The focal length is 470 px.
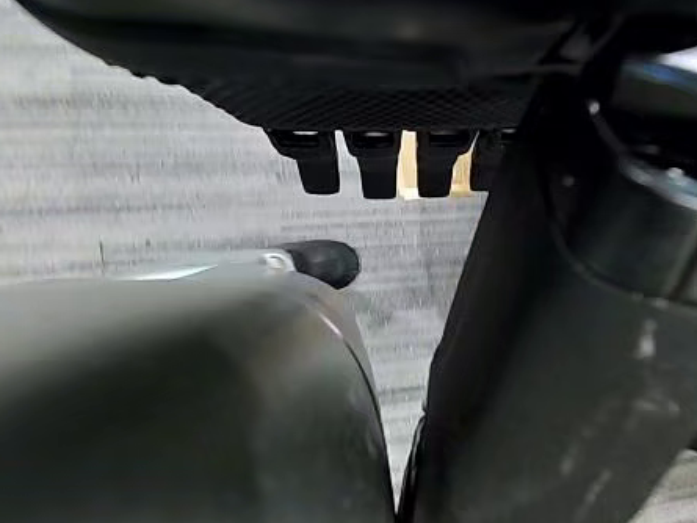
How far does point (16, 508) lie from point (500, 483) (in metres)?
0.07

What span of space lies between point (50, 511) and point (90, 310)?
0.04 m

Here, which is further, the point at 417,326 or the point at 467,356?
the point at 417,326

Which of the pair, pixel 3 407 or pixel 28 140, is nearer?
pixel 3 407

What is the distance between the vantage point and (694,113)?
47 millimetres

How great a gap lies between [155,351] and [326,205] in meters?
0.53

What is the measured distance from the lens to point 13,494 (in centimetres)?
8.2

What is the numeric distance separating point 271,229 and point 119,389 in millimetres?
522

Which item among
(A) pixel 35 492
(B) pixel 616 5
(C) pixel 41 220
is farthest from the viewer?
(C) pixel 41 220

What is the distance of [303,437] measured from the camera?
9.6cm

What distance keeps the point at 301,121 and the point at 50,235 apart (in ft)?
1.99

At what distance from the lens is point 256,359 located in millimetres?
100

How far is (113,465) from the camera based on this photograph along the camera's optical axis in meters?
0.09

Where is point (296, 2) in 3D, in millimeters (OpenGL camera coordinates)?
(-5, 28, -52)

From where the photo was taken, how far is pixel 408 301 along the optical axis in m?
0.61

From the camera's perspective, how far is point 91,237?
60.0cm

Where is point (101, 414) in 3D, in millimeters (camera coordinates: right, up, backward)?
(-43, -27, -92)

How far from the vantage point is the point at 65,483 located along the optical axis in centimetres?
8.3

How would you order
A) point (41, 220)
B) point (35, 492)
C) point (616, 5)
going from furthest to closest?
point (41, 220), point (35, 492), point (616, 5)

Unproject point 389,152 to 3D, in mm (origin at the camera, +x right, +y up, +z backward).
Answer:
(12, 32, -137)

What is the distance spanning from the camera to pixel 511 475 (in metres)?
0.06

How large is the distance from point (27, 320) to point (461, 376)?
0.266ft
